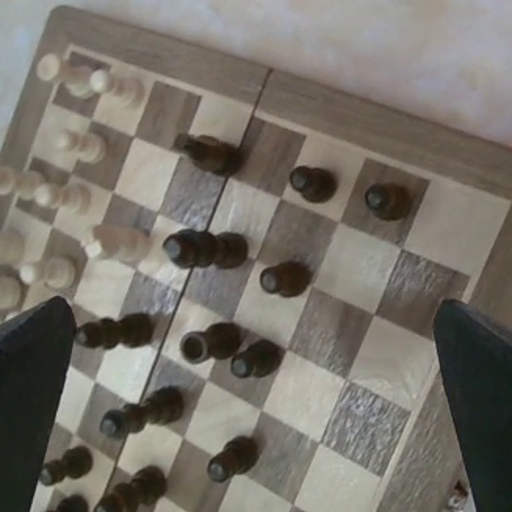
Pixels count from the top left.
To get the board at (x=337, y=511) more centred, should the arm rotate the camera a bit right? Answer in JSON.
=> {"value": "yes"}
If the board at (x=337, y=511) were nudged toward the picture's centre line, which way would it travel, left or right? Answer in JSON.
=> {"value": "left"}
